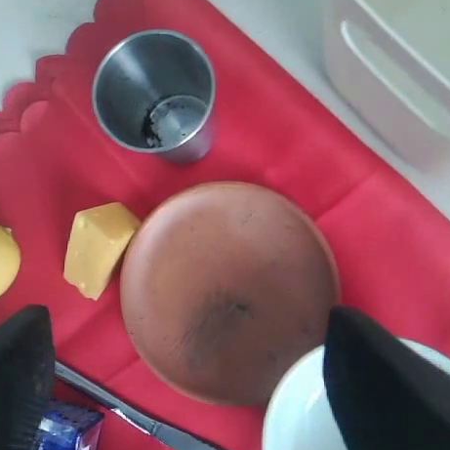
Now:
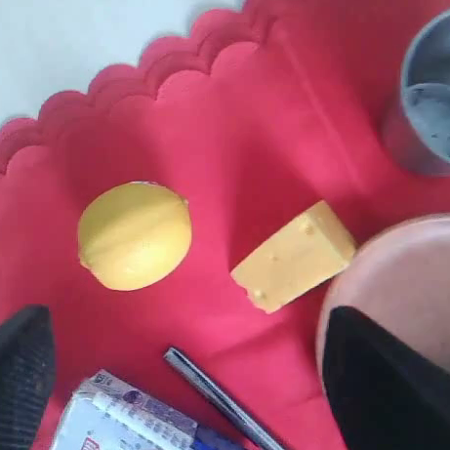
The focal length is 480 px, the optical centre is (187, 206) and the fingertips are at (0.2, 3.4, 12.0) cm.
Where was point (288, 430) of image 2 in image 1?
[127, 390]
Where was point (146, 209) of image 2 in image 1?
out of view
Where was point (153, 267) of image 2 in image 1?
out of view
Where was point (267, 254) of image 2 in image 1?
[74, 252]
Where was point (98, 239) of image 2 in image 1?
out of view
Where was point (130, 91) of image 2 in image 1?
out of view
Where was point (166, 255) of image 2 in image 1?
out of view
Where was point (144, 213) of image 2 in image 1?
out of view
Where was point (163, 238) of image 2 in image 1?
out of view
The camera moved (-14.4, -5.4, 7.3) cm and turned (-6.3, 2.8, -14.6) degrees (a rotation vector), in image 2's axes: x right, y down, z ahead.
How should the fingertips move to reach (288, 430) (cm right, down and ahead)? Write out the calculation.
Same point in image 1: (127, 390)
Lens distortion: small
Corrected for the turn = (127, 390) rotated by (6.3, -2.8, 14.6) degrees = (69, 310)
Shift in x = 69 - 288 = -219 px
Pixels from centre = 69 - 187 = -118 px
Depth = (focal length · move right - pixels from centre · move ahead) / shift = (480 · (-14.4) - (-118) · 7.3) / (-219) = (-6912 - (-861.4)) / (-219) = -6050.6 / (-219) = 27.6 cm
Right of the camera = (x - centre x) · depth / focal length = (288 - 187) · 27.6 / 480 = 5.8 cm
Down from the camera = (y - centre y) · depth / focal length = (430 - 206) · 27.6 / 480 = 12.9 cm
From the fingertips = (right, down, depth) - fingertips = (5.8, 12.9, 27.6) - (0.2, 3.4, 12.0) = (5.6, 9.5, 15.6) cm
Is that point where the fingertips would close? no
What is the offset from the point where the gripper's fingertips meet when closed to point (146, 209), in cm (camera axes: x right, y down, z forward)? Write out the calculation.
Same point in image 1: out of view, so can't triangulate
Depth ≈ 24.9 cm
Right of the camera = (x - centre x) · depth / focal length = (146 - 187) · 24.9 / 480 = -2.1 cm
Down from the camera = (y - centre y) · depth / focal length = (209 - 206) · 24.9 / 480 = 0.2 cm
From the fingertips = (right, down, depth) - fingertips = (-2.1, 0.2, 24.9) - (0.2, 3.4, 12.0) = (-2.3, -3.2, 12.9) cm
Is that point where the fingertips would close? no
